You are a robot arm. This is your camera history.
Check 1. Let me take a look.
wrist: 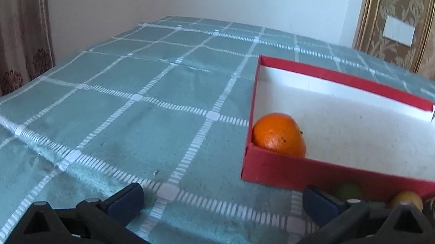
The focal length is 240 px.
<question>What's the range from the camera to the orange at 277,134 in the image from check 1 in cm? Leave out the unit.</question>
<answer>15.7</answer>
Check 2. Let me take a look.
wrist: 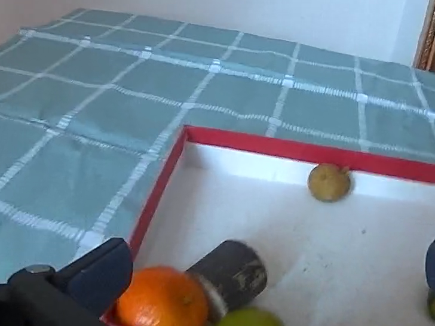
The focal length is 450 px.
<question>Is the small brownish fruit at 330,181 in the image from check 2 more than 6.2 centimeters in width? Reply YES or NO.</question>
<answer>NO.</answer>
